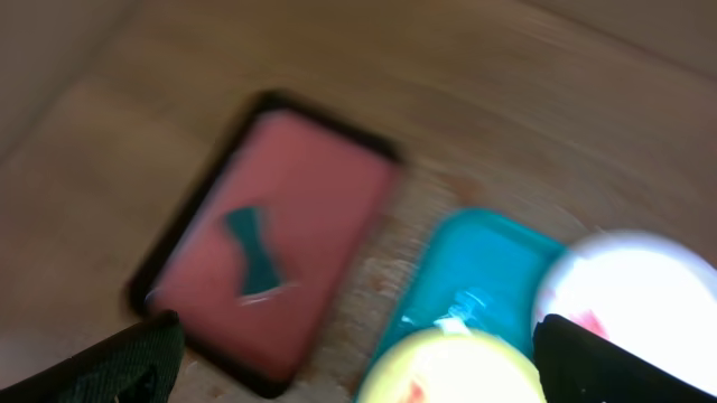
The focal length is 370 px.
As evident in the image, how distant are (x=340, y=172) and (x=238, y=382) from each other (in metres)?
0.24

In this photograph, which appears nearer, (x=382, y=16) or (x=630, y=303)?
(x=630, y=303)

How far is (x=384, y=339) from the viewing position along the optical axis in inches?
14.18

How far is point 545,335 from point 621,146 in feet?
1.36

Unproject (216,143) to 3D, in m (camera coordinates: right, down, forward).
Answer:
(-0.169, -0.070, 0.430)

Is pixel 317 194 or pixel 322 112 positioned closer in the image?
pixel 317 194

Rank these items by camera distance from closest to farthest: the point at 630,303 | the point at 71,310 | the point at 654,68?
the point at 630,303 < the point at 71,310 < the point at 654,68

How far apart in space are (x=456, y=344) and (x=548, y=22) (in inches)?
16.05

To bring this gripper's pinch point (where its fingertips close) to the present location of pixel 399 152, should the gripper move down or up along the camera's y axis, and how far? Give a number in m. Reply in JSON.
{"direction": "up", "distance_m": 0.091}

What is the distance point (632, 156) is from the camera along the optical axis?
0.40 metres

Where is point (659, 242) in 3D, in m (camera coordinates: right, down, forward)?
(0.305, 0.040, 0.366)

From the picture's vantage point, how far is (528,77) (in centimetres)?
43.7

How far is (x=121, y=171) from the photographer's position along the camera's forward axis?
427 millimetres

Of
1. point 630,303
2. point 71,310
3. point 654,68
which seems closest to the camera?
point 630,303

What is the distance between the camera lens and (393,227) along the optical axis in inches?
15.47

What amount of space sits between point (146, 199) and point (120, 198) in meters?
0.03

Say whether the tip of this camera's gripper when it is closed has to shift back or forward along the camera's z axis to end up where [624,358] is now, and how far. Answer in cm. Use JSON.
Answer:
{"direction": "back", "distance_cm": 2.7}

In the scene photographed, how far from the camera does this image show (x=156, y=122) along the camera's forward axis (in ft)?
1.45

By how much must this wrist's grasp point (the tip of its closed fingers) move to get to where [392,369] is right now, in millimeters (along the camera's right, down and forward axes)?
(33, 128, 256)

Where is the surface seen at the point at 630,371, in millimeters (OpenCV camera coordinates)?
(49, 30, 64)

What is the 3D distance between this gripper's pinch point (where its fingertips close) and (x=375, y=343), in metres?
0.29

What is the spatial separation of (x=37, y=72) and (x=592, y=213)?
2.194 feet

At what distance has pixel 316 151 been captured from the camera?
1.364 ft

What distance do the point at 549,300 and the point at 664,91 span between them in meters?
0.29

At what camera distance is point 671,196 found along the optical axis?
0.39 m

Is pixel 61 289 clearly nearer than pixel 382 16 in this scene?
Yes

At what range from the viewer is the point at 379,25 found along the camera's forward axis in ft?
1.54
